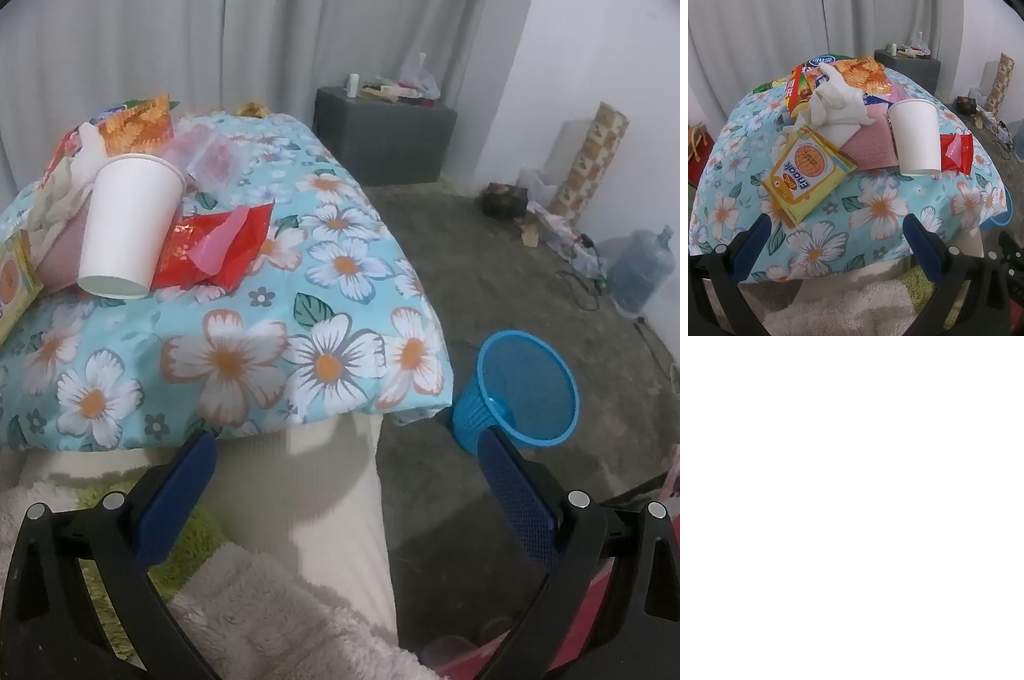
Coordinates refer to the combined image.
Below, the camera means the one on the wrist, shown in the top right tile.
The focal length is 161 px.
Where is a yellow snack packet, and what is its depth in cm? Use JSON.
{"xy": [803, 176], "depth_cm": 19.3}
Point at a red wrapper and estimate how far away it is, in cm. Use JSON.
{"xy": [956, 153], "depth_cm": 17.8}
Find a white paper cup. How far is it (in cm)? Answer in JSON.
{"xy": [916, 137], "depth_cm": 16.0}
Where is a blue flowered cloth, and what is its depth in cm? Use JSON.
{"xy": [876, 205], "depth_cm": 17.6}
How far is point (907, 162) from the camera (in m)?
0.167
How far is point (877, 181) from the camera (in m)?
0.198
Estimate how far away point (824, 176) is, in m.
0.188
